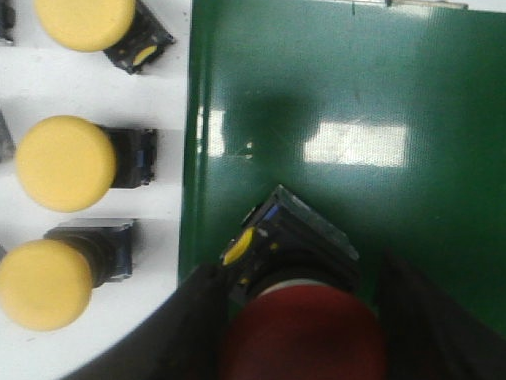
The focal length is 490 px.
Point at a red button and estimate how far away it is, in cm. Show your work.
Pixel: (303, 372)
Edges: (220, 363), (385, 363)
Size in pixels = 385 - 220 = 165 px
Physical size ≈ 3.7 cm
Distance from the camera = focal length × physical size / size in pixels = 490 × 3.7 / 165 = 11.0 cm
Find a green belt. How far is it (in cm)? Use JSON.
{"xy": [400, 147], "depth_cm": 20.4}
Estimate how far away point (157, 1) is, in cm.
26.1
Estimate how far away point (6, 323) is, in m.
0.28
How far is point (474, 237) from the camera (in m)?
0.21
